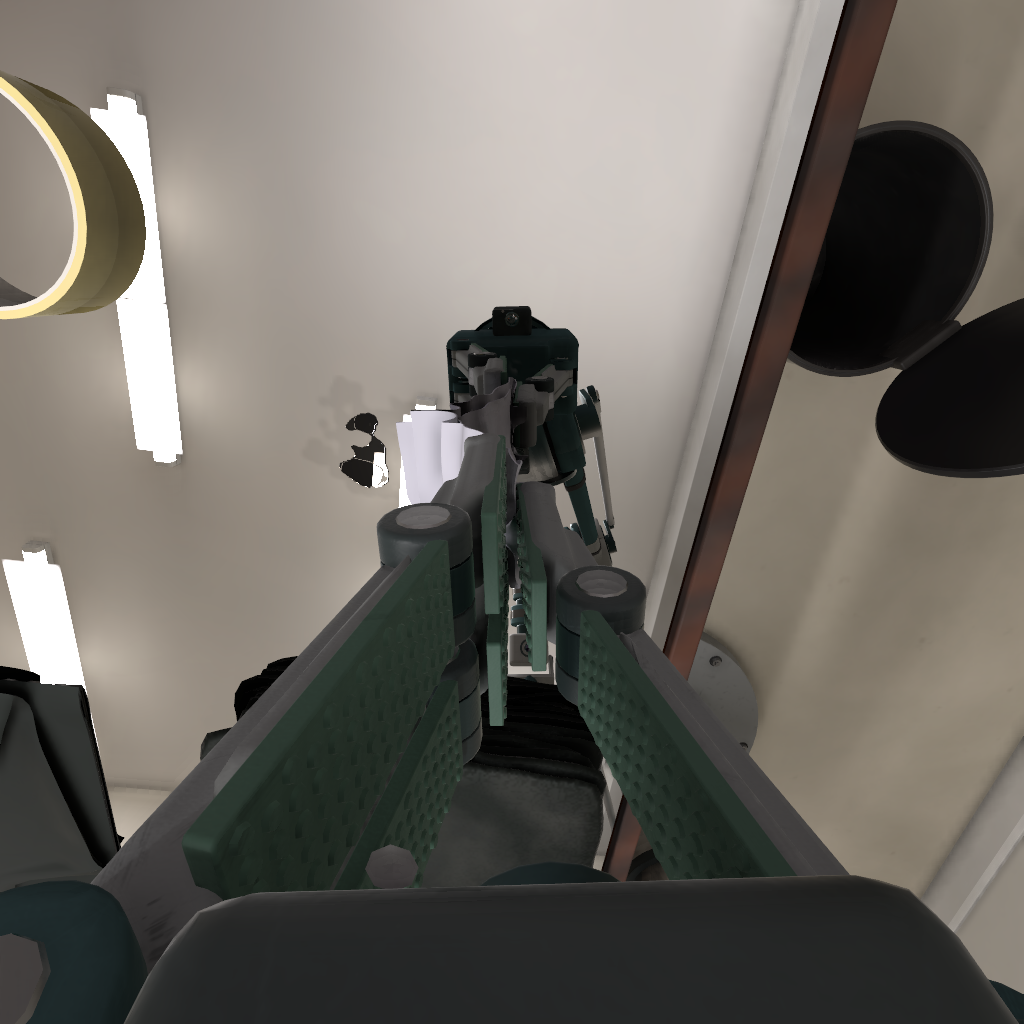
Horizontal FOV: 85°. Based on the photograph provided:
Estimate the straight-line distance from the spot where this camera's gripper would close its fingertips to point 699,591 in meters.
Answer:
0.140

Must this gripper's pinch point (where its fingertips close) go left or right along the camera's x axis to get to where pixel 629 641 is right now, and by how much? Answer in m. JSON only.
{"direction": "right", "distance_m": 0.022}

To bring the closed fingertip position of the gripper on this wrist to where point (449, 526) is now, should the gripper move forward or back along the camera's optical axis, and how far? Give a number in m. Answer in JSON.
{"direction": "back", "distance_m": 0.063}

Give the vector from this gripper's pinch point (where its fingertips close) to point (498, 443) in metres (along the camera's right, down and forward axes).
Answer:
(-0.004, -0.031, -0.002)

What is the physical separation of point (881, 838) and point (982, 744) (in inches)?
14.05

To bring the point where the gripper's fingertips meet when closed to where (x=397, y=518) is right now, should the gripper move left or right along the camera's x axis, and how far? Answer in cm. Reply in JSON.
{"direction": "left", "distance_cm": 2.4}

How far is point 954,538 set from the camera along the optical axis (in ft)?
3.628

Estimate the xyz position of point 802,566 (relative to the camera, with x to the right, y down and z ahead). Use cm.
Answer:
(59.0, 11.1, 112.9)

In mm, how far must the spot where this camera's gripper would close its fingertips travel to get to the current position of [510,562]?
12

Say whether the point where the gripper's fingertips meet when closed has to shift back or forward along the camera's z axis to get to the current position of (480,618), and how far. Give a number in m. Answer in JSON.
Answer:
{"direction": "back", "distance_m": 0.029}

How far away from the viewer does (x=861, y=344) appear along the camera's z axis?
713 mm

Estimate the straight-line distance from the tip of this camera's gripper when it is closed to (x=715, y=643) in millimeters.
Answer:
1115

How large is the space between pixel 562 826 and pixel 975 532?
120.8 centimetres

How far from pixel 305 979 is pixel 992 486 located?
1.397 m

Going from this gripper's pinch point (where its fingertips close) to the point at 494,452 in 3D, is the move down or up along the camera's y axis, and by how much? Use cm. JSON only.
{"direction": "up", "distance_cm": 2.7}

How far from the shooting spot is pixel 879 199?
715 millimetres

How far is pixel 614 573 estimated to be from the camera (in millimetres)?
127

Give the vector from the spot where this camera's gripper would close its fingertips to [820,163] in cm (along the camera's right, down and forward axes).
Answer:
(11.4, -13.9, 3.0)

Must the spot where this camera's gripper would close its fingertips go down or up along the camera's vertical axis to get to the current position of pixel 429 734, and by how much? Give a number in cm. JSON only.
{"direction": "down", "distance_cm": 3.3}

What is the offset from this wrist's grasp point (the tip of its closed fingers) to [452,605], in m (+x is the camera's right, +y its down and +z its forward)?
(-0.013, 0.009, -0.060)
